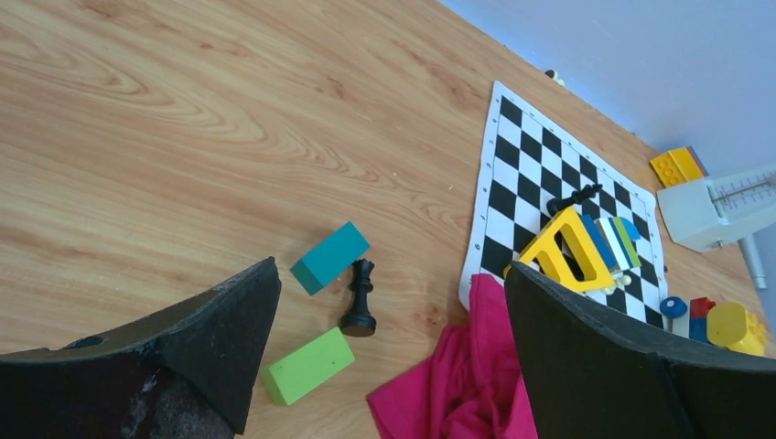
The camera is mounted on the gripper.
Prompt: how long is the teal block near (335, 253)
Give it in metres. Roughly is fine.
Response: 0.05 metres.

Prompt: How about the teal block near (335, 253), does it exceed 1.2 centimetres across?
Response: Yes.

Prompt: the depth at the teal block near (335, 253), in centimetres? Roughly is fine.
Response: Its depth is about 27 centimetres.

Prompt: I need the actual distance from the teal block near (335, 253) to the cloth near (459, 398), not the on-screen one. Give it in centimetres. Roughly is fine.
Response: Best guess: 14 centimetres.

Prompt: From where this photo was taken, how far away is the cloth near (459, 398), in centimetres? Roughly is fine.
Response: About 29 centimetres from the camera.

